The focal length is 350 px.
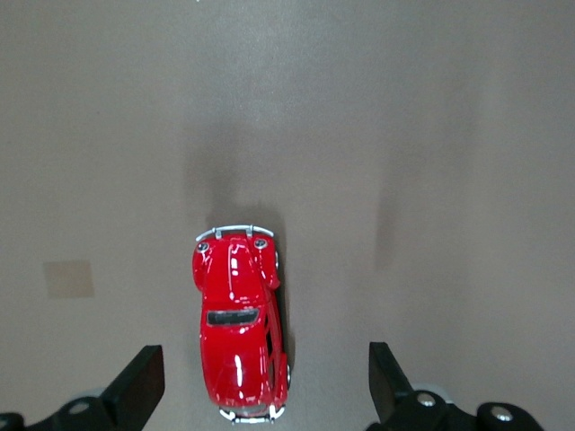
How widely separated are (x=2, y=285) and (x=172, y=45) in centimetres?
17.7

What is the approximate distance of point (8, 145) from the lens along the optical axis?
199mm

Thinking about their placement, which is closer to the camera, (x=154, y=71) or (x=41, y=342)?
(x=154, y=71)

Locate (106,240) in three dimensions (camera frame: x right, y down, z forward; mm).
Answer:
(-108, 12, 204)

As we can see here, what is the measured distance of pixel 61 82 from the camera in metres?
0.193

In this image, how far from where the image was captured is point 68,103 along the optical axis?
0.194 meters

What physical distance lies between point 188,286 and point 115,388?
3.55 inches

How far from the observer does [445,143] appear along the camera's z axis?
0.187 metres

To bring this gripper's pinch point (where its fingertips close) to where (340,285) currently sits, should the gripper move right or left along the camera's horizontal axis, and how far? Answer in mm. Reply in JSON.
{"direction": "right", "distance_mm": 39}

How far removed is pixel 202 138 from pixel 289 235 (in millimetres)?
73

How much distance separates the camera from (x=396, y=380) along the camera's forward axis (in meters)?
0.117

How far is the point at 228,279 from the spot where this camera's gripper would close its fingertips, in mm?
39

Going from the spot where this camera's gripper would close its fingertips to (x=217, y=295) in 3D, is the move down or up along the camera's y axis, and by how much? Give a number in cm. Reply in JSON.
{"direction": "up", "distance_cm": 2.4}

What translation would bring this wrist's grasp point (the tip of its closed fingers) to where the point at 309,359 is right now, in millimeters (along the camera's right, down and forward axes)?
(22, 21, 43)

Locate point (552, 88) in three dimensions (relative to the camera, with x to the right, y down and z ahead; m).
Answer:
(0.137, -0.069, 0.180)

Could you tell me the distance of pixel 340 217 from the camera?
0.195m

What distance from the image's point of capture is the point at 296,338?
20.6 centimetres

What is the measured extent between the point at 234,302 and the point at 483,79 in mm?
173

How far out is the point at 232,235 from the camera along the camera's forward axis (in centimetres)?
18.3

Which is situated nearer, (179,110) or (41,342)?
(179,110)

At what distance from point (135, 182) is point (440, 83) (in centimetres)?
17.6

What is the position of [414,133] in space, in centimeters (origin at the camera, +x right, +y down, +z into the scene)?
(6.7, -4.6, 18.7)

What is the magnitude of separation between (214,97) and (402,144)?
0.106 metres

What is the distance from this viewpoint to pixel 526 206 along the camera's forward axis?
18.9cm
